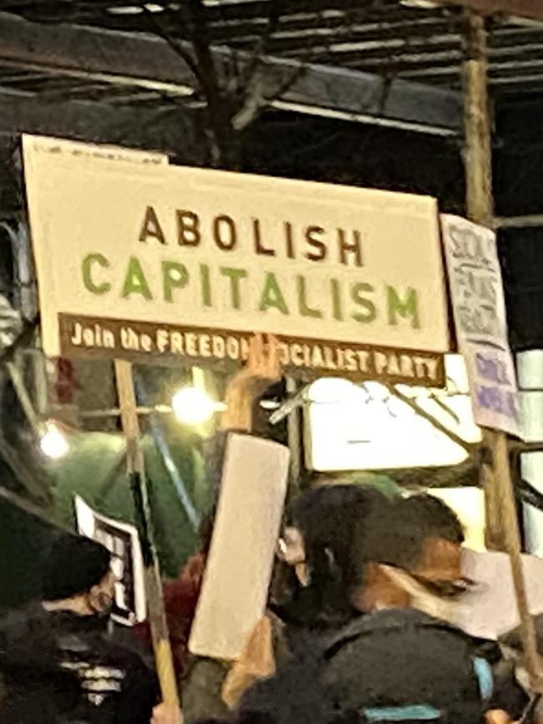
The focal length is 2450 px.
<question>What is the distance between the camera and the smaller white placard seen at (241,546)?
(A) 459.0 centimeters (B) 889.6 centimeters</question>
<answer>A</answer>
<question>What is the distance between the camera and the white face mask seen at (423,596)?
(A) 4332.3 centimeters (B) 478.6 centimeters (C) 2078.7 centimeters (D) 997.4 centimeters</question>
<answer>B</answer>
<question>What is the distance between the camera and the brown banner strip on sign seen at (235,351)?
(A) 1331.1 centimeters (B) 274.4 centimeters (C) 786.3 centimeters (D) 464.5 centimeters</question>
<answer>D</answer>
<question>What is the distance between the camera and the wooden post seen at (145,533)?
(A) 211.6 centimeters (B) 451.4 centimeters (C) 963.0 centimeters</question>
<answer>B</answer>
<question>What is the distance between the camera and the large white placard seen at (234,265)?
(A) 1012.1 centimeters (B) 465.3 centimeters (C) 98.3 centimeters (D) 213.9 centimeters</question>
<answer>B</answer>
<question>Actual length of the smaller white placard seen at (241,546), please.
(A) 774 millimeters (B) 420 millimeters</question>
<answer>B</answer>
